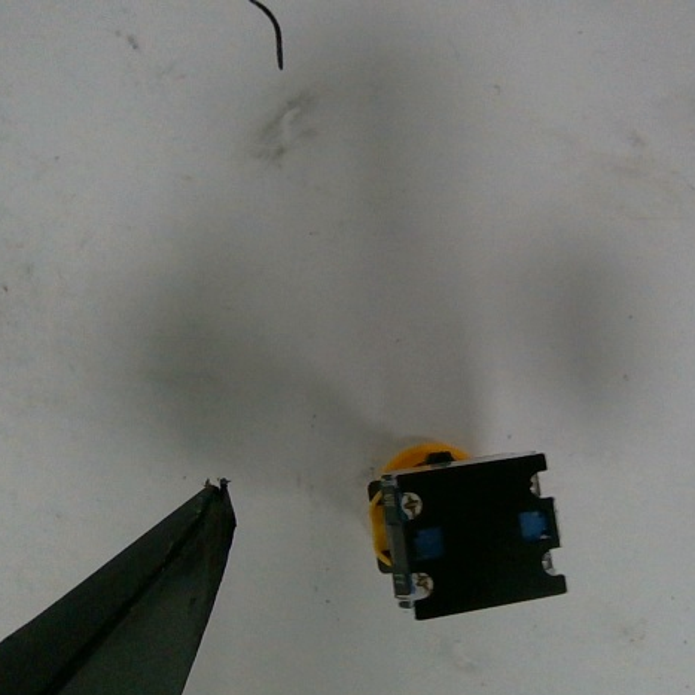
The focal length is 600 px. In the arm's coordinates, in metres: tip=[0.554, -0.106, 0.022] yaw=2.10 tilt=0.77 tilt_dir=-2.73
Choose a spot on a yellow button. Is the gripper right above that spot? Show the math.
Yellow button: at (469, 535)
Where the gripper would land: (442, 493)
Gap right in the picture ≈ 0.006 m
Gap up in the picture ≈ -0.008 m
Picture right, in the arm's axes = (cos(yaw), sin(yaw)) = (cos(2.10), sin(2.10)) = (-0.505, 0.863)
Picture up, in the arm's axes = (-sin(yaw), cos(yaw)) = (-0.863, -0.505)
Move = gap right * picture right + gap up * picture up = 0.006 * (-0.505, 0.863) + (-0.008) * (-0.863, -0.505) = (0.004, 0.009) m
New position = tip + move = (0.554, -0.106) + (0.004, 0.009) = (0.558, -0.097) m
Distance to move = sqrt(0.004^2 + 0.009^2) = 0.010 m
Lined up (within 0.02 m)? 0.010 < 0.02, so yes
